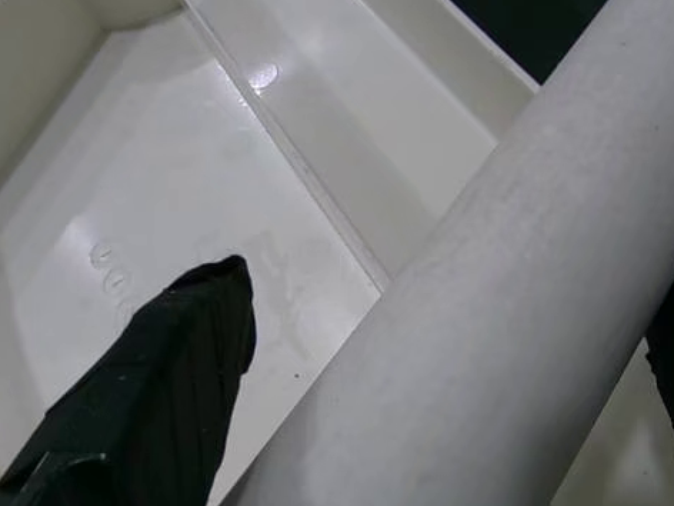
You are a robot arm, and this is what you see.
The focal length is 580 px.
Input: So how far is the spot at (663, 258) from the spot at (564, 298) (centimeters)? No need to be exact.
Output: around 2 cm
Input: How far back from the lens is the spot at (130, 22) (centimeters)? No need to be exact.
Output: around 20 cm
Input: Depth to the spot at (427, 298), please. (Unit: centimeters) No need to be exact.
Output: around 8 cm
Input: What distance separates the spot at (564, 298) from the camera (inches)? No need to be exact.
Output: around 3 in
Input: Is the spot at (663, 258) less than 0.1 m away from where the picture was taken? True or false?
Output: true
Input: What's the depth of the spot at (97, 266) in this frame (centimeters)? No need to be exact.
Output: around 16 cm
